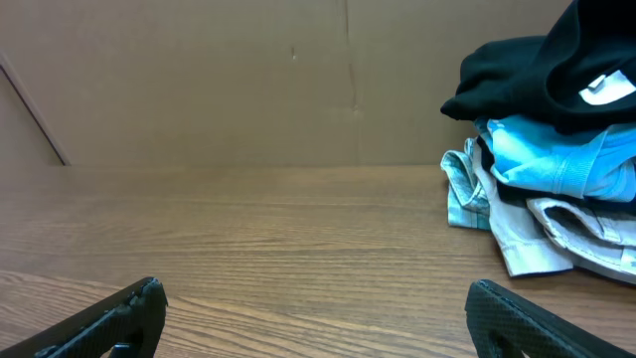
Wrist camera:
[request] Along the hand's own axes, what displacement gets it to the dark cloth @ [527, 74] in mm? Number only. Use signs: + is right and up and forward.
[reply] (195, 35, 240)
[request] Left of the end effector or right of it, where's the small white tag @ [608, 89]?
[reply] right
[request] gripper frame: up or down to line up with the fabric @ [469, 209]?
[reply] down
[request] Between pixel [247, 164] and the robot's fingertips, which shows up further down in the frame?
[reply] the robot's fingertips
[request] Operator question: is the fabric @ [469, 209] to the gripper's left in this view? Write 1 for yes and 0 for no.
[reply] 0
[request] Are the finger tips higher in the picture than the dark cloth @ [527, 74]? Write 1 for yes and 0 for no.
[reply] 0
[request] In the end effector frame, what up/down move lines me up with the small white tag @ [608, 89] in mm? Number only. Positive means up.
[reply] 27
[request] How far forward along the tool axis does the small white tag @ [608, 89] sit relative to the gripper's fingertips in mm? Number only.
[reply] 209
